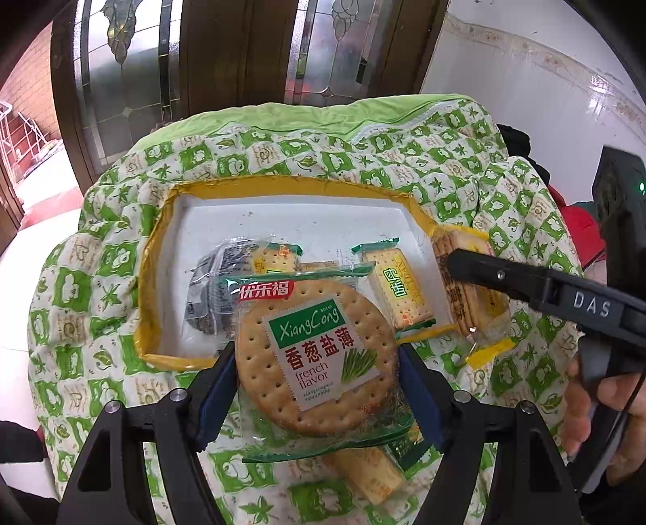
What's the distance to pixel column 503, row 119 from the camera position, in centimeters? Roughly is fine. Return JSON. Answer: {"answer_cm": 55}
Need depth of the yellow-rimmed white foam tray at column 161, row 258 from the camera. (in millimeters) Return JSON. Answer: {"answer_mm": 194}
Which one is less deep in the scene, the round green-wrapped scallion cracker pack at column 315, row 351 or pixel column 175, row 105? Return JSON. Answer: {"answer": "round green-wrapped scallion cracker pack at column 315, row 351"}
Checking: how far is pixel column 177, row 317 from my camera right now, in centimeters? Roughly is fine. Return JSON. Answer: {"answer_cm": 19}
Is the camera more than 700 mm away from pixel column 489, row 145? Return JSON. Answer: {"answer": false}
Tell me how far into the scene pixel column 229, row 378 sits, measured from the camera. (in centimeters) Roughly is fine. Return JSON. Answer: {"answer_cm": 9}
